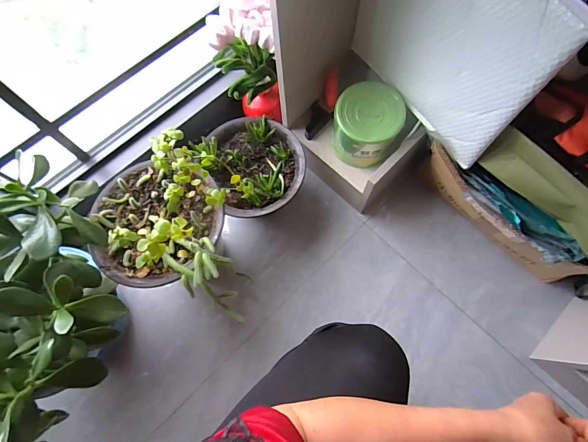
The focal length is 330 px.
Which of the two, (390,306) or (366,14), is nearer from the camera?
(366,14)

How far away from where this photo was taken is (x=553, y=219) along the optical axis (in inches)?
21.75

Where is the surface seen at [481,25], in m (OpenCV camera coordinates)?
(0.239, -0.248, 0.419)

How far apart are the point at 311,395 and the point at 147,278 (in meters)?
0.315

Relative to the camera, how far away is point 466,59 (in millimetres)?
462

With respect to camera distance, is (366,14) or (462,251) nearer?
(366,14)

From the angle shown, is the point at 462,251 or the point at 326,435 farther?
the point at 462,251

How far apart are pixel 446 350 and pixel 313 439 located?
49.2 cm

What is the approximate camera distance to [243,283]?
2.392 feet

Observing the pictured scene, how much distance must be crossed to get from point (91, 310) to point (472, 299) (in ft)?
2.342

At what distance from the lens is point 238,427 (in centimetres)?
27.2

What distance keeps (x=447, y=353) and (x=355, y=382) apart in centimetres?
41.2

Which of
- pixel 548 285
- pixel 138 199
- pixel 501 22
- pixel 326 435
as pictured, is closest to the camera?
pixel 326 435

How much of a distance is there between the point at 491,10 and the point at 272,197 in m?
0.432

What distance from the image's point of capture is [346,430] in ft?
1.017

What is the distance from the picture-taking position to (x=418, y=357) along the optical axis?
26.52 inches

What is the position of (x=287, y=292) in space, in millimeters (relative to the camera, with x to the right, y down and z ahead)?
(-13, 157, 728)

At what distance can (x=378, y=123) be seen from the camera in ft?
2.055

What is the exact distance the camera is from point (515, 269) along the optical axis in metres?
0.725

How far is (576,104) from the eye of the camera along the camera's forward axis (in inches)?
17.23

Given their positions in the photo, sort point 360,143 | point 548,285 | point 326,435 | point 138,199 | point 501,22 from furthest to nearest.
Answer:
point 548,285, point 360,143, point 138,199, point 501,22, point 326,435

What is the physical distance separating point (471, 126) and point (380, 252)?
1.086 feet

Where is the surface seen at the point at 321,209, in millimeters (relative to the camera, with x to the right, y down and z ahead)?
(66, -27, 790)
